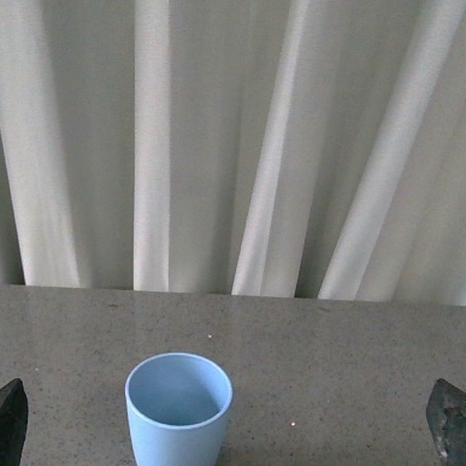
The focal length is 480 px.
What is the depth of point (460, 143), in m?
0.55
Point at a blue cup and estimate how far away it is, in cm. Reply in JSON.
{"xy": [176, 391], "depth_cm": 39.4}
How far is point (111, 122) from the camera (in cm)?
55.8
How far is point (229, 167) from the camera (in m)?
0.59
